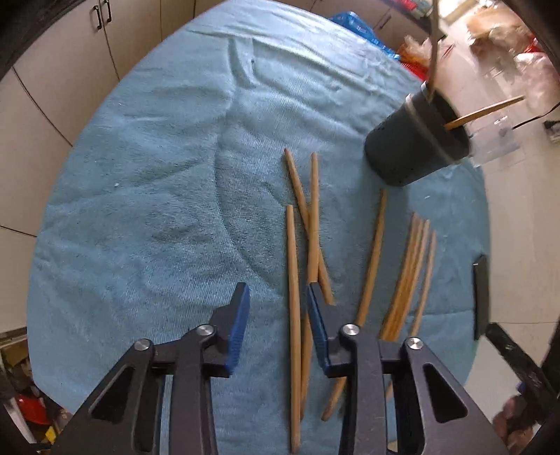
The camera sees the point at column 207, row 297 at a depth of 14.4 centimetres.
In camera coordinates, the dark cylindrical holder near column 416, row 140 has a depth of 14.8 centimetres.
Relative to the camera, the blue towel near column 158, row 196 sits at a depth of 14.4 centimetres.
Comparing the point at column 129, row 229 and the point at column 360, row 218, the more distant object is the point at column 360, row 218.
